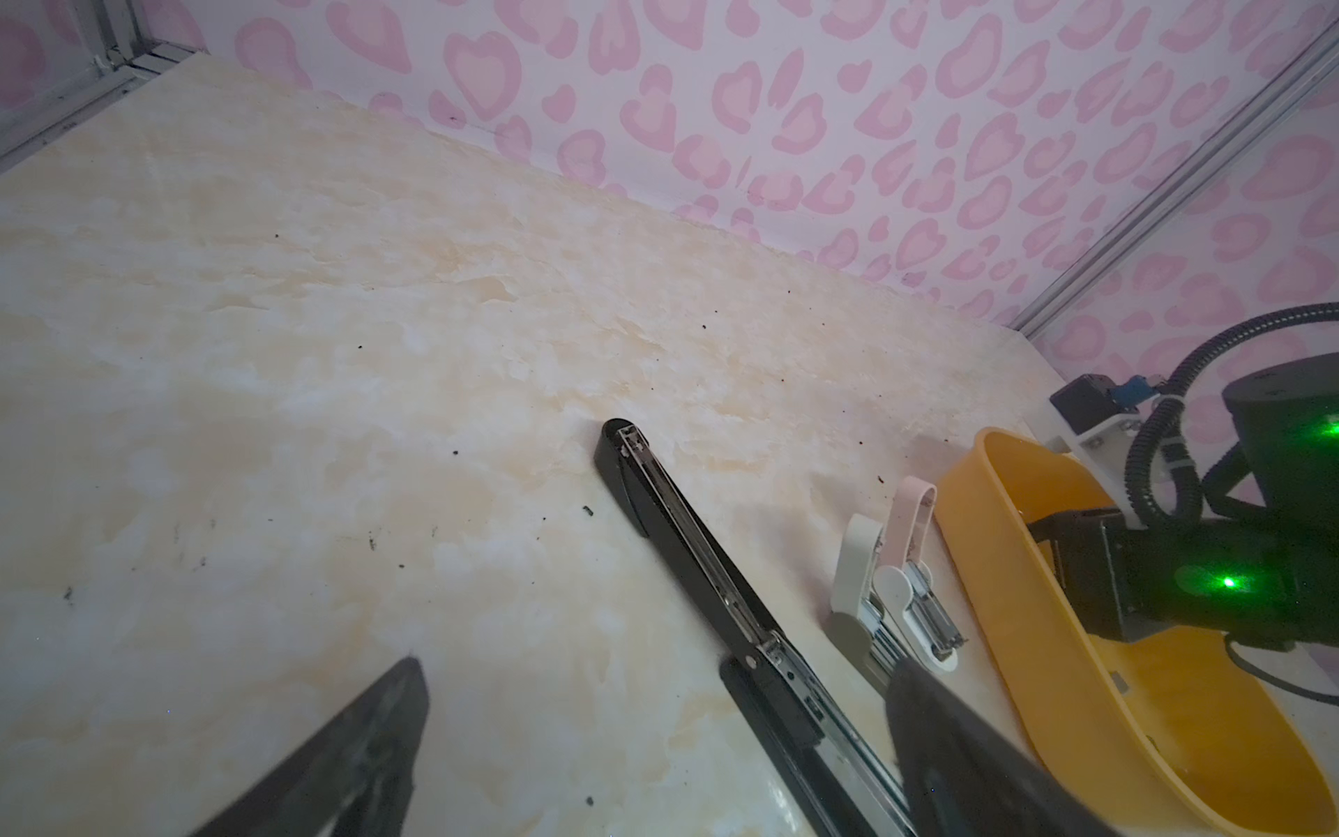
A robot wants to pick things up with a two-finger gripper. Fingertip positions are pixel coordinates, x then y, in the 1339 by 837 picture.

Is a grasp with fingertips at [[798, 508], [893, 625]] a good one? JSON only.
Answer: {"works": true}

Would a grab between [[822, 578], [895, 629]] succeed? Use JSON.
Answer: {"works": false, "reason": "slips"}

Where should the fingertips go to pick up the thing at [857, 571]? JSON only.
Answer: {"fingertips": [[824, 603], [884, 557]]}

